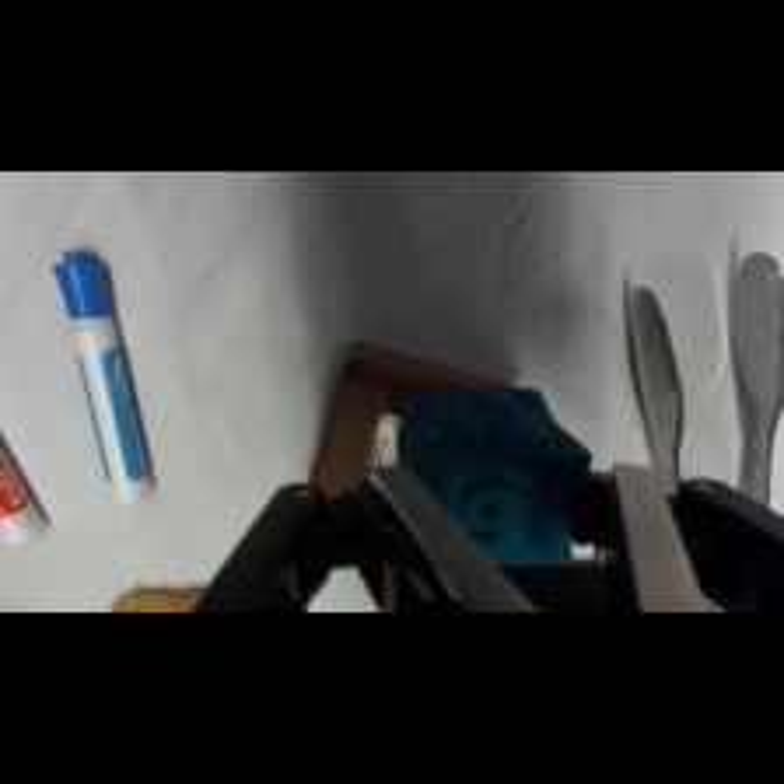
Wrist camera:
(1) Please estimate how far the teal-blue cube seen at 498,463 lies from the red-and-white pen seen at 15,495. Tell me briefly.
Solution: 9.8 inches
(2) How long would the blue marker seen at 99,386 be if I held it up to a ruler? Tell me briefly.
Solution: About 4.8 inches, I think.
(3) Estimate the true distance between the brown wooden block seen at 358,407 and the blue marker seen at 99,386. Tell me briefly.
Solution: approx 4.9 inches
